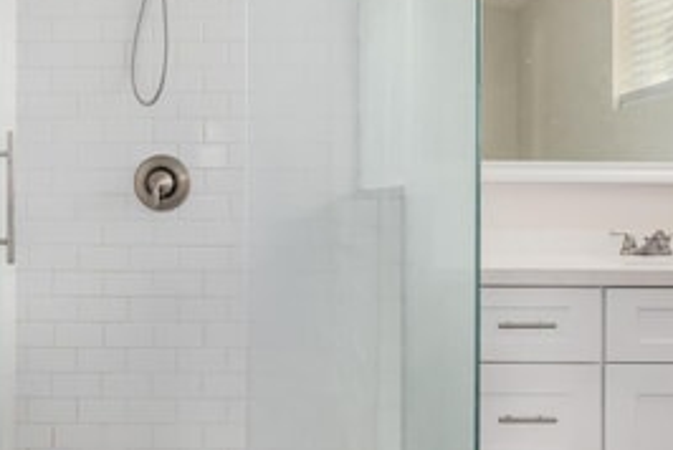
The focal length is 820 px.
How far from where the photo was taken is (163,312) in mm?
2591

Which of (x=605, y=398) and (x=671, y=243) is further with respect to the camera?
(x=671, y=243)

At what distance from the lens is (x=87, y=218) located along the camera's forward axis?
2.56 meters

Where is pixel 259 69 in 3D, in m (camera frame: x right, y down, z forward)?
(-0.13, -0.25, 1.31)

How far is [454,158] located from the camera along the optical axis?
116 centimetres

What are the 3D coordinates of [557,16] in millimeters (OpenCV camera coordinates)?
(655, -628, 2524)

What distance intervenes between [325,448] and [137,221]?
1443 mm

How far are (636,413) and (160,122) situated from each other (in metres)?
1.59

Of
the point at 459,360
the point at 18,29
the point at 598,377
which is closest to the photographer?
the point at 459,360

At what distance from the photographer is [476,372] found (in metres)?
1.10

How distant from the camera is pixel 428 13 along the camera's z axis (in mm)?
1248

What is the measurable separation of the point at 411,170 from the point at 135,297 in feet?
4.96

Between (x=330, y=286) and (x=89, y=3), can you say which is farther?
(x=89, y=3)

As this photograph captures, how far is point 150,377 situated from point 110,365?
0.14 metres

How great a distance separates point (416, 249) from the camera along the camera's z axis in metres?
1.31

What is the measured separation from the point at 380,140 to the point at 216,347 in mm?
1466

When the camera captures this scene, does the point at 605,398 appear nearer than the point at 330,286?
No

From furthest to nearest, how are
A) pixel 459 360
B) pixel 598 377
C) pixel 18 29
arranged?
1. pixel 18 29
2. pixel 598 377
3. pixel 459 360

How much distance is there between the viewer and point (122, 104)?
2.55 m

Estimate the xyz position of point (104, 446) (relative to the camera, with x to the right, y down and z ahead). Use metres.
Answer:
(-0.75, 0.71, 2.57)

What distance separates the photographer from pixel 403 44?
4.33 feet

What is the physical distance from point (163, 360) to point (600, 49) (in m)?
1.66

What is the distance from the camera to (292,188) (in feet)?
4.27
